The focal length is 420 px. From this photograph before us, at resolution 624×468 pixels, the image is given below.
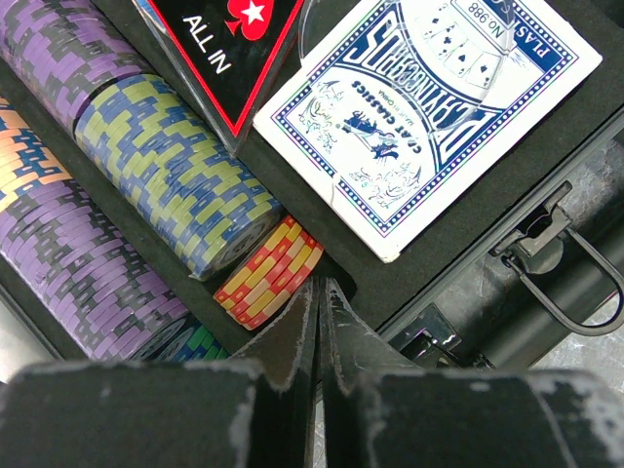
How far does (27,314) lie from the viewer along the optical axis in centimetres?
16.8

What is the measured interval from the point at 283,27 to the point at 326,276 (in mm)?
82

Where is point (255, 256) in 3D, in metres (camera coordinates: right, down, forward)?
(-0.018, 0.007, 0.138)

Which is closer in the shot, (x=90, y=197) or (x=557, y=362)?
(x=90, y=197)

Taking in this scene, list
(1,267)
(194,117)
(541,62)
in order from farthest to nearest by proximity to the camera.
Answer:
(1,267) > (194,117) > (541,62)

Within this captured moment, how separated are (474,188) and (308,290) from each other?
0.205ft

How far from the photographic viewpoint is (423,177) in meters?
0.131

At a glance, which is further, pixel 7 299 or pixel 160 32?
pixel 7 299

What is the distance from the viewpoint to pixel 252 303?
0.140 m

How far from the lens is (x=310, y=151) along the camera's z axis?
137mm

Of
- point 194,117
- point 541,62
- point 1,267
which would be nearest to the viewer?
point 541,62

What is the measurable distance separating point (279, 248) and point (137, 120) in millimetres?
62

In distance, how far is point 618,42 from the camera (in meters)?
0.126

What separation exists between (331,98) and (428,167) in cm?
3.7

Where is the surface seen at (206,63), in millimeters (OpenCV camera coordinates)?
(-34, -55, 138)

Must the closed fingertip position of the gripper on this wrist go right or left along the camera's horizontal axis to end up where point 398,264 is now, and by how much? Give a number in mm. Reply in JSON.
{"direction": "right", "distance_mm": 26}

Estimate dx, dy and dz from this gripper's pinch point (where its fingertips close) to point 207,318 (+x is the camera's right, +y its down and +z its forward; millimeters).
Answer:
(-40, 11, 4)

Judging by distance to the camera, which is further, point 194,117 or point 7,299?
point 7,299

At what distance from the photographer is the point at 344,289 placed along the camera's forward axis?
147mm

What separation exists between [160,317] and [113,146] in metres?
0.059

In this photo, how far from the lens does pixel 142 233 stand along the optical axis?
6.14 inches

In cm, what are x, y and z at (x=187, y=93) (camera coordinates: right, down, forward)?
(-4.3, -4.9, 14.7)

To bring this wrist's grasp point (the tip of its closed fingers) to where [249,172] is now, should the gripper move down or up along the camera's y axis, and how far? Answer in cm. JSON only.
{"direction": "up", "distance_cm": 4.0}

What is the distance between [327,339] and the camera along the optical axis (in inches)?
3.58

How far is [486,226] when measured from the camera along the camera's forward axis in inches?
5.30

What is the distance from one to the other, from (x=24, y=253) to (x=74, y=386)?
139 mm

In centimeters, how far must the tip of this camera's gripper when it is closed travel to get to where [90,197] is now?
9.2
